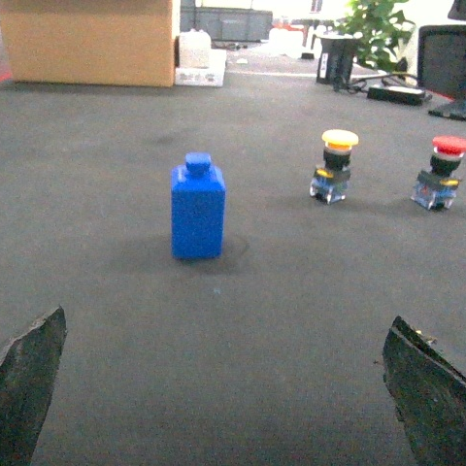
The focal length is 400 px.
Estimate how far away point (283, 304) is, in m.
0.318
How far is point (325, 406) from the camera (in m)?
0.244
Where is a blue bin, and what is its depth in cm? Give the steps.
Location: (197, 183)
Edges: (198, 152), (199, 257)
Size in pixels = √((199 − 198)² + (257 − 152)²) = 105 px
Real size ≈ 9.5 cm
Depth = focal length × real size / size in pixels = 400 × 9.5 / 105 = 36.2 cm
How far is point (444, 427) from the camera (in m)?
0.077
